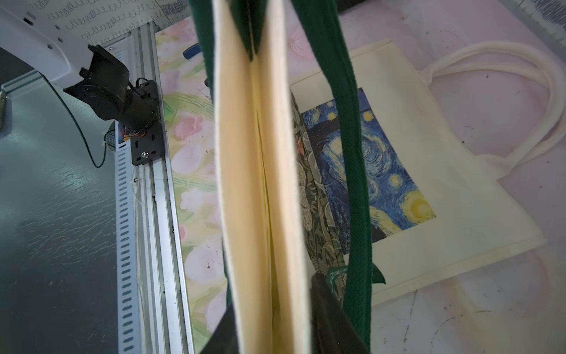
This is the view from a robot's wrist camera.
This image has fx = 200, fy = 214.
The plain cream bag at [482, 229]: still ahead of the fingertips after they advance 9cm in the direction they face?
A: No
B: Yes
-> B
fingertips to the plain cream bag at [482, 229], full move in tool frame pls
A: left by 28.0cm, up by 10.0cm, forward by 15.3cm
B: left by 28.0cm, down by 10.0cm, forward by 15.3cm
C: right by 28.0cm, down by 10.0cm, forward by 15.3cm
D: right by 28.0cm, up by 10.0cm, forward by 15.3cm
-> C
